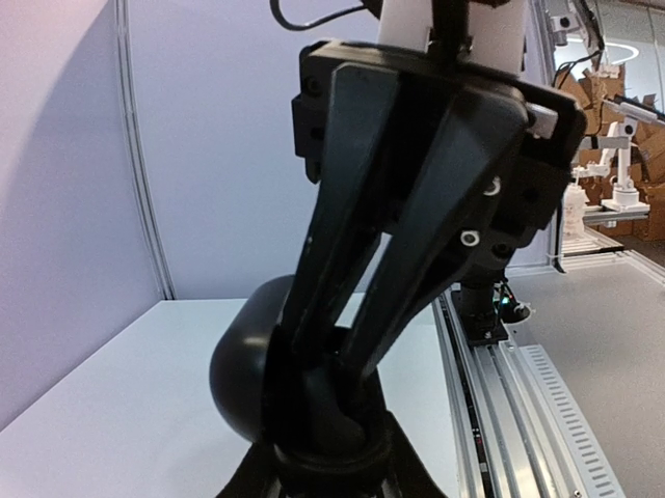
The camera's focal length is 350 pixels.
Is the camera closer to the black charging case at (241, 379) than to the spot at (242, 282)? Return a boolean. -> True
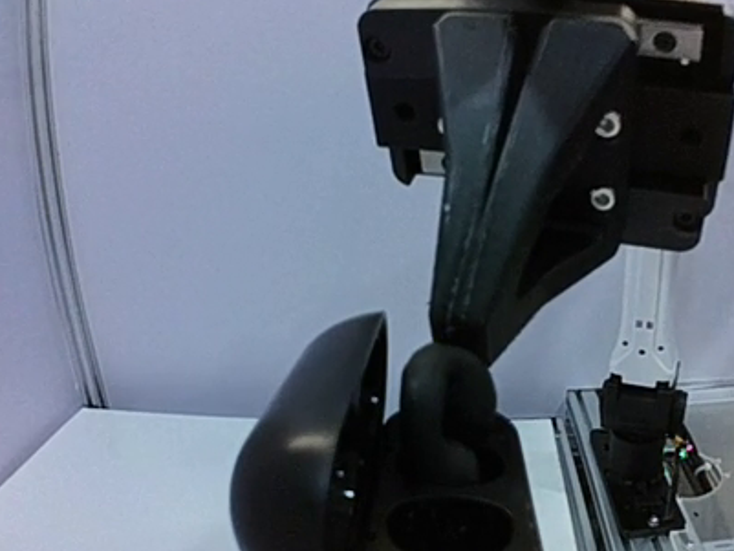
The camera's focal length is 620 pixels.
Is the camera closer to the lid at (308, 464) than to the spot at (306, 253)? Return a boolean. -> True
